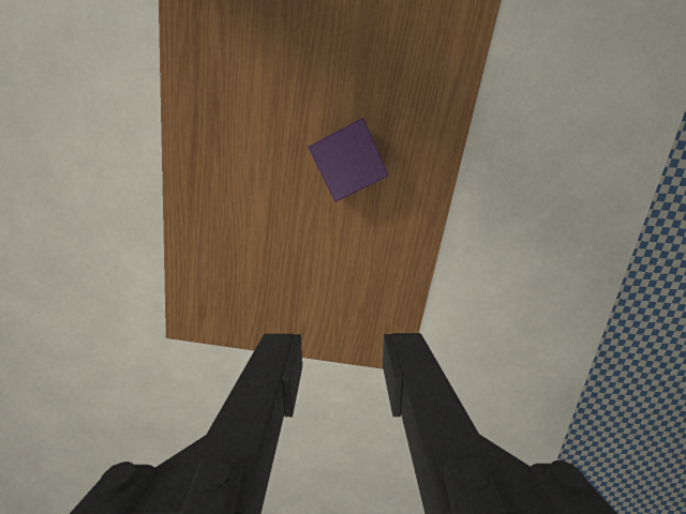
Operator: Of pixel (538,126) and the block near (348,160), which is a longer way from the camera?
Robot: pixel (538,126)
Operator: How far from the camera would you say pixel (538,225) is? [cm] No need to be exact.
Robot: 32 centimeters
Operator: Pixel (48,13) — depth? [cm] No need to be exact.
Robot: 28 centimeters
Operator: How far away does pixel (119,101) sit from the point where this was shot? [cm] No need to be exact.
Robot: 30 centimeters
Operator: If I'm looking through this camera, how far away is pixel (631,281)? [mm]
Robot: 1115 millimeters
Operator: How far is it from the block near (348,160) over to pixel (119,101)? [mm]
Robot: 239 millimeters
